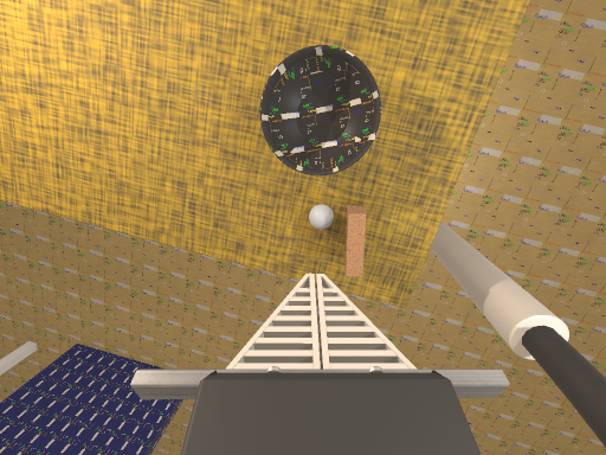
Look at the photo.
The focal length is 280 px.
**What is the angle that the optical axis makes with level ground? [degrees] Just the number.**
71

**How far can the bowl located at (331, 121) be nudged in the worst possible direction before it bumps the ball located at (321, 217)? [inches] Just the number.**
2

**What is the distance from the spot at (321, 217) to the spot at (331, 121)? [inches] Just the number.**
6

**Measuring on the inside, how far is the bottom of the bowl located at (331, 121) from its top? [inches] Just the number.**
2

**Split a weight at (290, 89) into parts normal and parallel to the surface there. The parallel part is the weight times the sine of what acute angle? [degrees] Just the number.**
46

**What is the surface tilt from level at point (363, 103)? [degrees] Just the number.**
50

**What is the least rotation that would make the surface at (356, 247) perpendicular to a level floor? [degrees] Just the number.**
90

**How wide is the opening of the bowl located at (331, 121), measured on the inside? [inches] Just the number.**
6

